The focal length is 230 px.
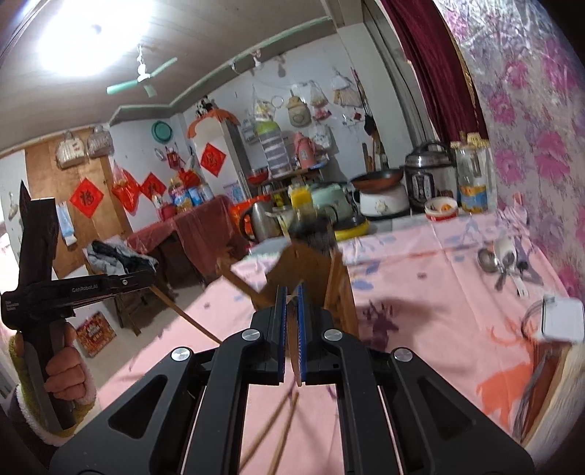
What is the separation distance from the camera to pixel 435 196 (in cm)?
76.2

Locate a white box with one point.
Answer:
(563,318)

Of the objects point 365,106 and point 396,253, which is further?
point 365,106

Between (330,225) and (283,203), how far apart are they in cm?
205.0

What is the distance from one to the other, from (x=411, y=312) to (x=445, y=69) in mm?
860

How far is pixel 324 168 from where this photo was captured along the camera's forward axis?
2.329 meters

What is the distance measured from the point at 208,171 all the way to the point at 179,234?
122.5 cm

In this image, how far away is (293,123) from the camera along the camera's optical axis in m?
2.348

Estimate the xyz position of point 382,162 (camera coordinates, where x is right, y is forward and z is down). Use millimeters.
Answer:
(940, 2135, -740)

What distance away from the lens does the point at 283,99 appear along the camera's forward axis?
2.304 meters

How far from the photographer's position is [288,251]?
35.2 centimetres

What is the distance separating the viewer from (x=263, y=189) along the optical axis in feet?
8.331

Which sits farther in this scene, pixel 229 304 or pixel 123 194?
pixel 123 194

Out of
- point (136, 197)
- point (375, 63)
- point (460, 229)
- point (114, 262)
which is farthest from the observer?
point (136, 197)

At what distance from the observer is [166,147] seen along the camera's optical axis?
2.689 m

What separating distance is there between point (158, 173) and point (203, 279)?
165.7cm

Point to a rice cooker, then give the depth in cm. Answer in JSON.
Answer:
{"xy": [427, 175], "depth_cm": 75.1}

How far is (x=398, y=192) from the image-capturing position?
851mm

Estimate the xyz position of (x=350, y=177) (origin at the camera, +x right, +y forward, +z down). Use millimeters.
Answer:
(663, 2462, -644)
